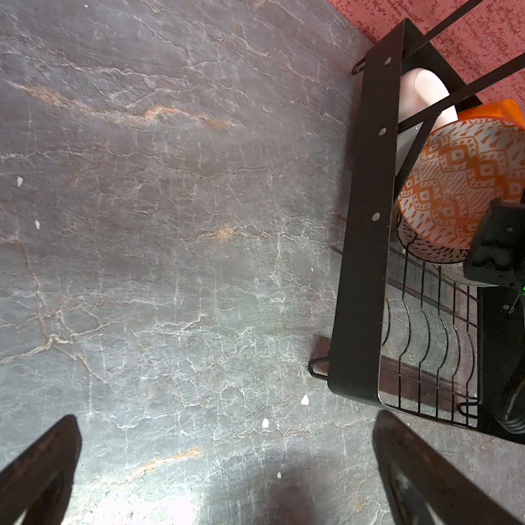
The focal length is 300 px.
Operator: image from the wrist: is it up or down to get on the red-and-white patterned bowl near (468, 181)
Robot: Direction: up.
Operator: Left or right: which way must the jaws travel to line up with the red-and-white patterned bowl near (468, 181)?
Robot: From what I can see, right.
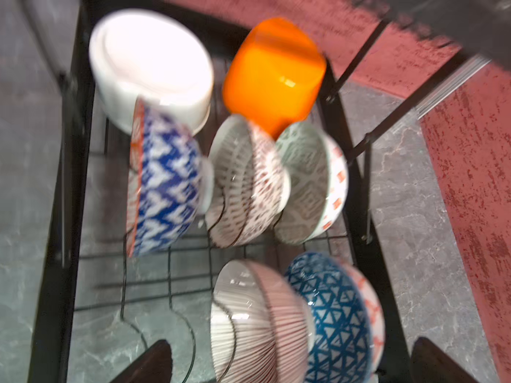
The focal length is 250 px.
Operator: image from the wrist: is it up or down to get on the blue zigzag bowl near (166, 186)
Robot: Direction: up.
Operator: Left or right: which way must the jaws travel to line up with the blue zigzag bowl near (166, 186)?
Robot: From what I can see, left.
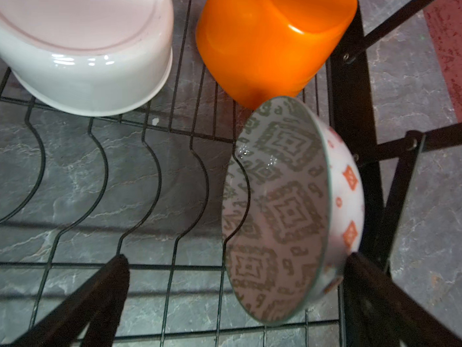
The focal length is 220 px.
Operator: image from the wrist: is it up or down to get on the orange bowl near (274, 27)
Robot: Direction: up.
Operator: Left or right: which way must the jaws travel to line up with the orange bowl near (274, 27)?
Robot: From what I can see, right.
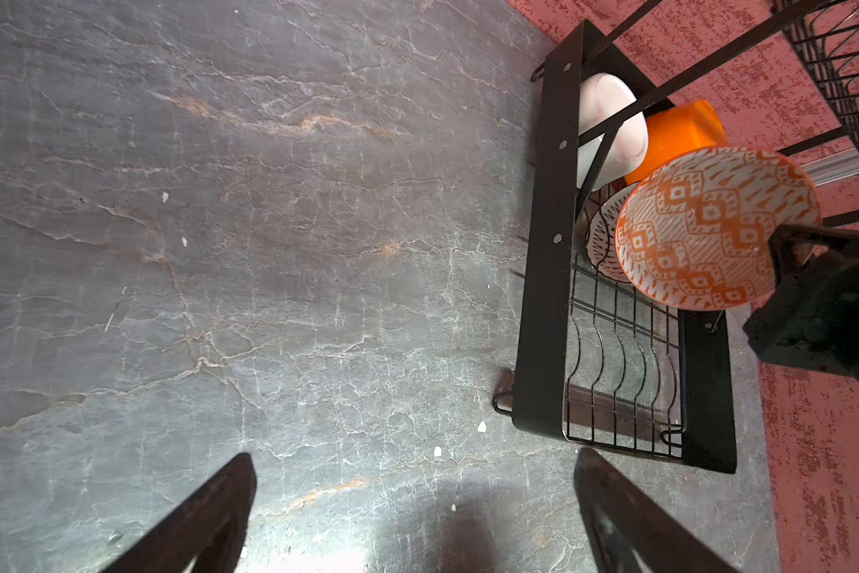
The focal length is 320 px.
Operator: Left or right: which way must the jaws travel to line up with the red-and-white patterned bowl near (713, 233)?
Robot: From what I can see, right.
